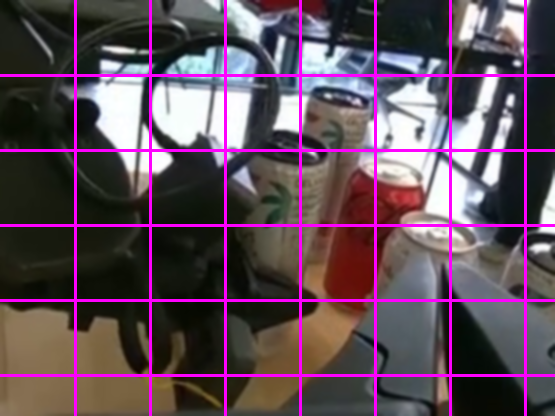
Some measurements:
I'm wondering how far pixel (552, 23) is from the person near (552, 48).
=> About 0.09 metres, straight-line.
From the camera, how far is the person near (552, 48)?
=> It's roughly 2.19 metres from the lens.
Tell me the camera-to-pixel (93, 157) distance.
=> About 0.27 metres from the camera.
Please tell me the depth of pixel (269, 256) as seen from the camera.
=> The depth is 0.42 metres.
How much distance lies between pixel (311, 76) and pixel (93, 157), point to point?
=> Around 3.54 metres, point to point.
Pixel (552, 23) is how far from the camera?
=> Approximately 2.16 metres.
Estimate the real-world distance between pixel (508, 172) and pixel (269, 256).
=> Roughly 2.31 metres in a straight line.
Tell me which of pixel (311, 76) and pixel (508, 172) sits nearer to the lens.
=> I'd say pixel (508, 172).
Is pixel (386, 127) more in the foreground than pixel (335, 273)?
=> no
